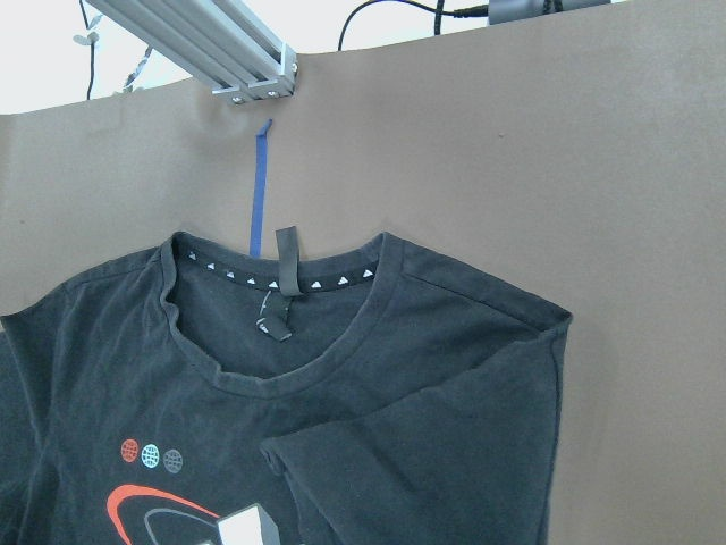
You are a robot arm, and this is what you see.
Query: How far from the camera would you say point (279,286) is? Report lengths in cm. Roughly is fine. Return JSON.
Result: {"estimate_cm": 39}
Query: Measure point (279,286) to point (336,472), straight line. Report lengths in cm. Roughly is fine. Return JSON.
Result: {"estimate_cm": 14}
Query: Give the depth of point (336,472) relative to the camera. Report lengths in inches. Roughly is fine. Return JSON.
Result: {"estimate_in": 13}
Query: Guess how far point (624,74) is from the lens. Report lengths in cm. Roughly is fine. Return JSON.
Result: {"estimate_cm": 32}
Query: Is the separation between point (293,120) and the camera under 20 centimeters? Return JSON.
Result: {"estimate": false}
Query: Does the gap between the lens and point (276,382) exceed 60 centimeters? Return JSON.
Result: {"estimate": false}
